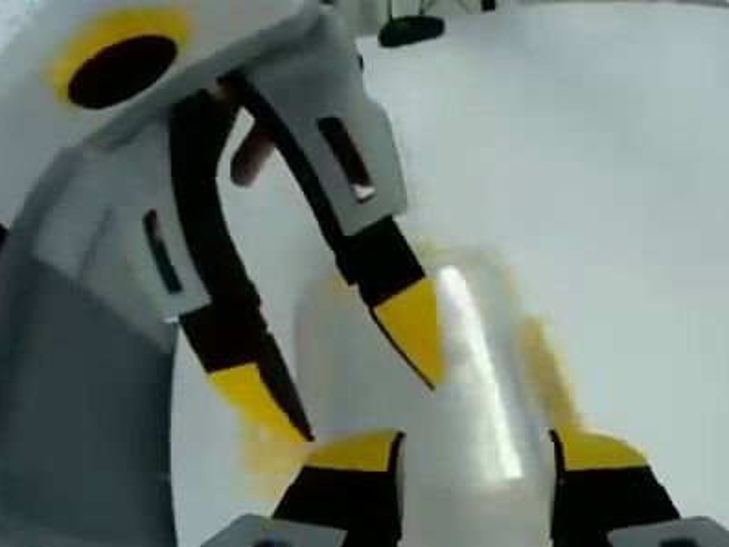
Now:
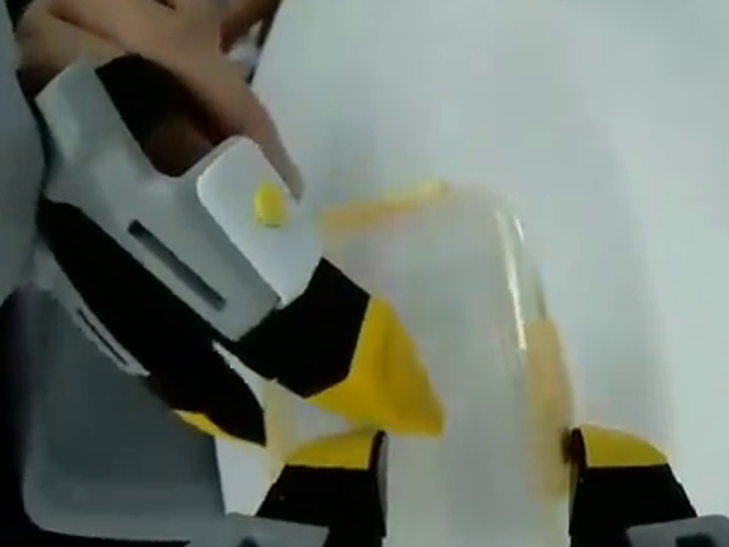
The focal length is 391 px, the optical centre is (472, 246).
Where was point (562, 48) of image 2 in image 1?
[502, 151]
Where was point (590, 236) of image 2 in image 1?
[534, 295]
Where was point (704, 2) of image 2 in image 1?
[619, 105]
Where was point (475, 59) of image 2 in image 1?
[431, 161]
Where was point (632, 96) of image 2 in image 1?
[561, 186]
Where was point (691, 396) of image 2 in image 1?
[639, 410]
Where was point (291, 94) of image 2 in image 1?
[264, 184]
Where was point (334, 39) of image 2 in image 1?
hidden
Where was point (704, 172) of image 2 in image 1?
[623, 238]
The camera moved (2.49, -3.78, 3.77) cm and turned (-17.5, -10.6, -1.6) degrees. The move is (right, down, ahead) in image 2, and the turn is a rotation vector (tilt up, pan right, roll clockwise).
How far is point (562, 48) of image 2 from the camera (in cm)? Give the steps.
Same point in image 1: (502, 151)
Lens distortion: too large to triangulate
Depth by eye ≈ 25.5 cm
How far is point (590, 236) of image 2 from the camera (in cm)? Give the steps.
Same point in image 1: (534, 295)
Lens distortion: small
Corrected for the turn = (534, 295) rotated by (17.5, 10.6, 1.6) degrees = (613, 177)
Disparity in y = 177 - 236 = -59 px
Pixels from centre = 177 - 246 = -69 px
Depth = (focal length * move down - pixels from centre * move ahead) / disparity = (391 * (-3.78) - (-69) * 3.77) / (-59) = (-1477.98 - (-260.13)) / (-59) = -1217.85 / (-59) = 20.6 cm
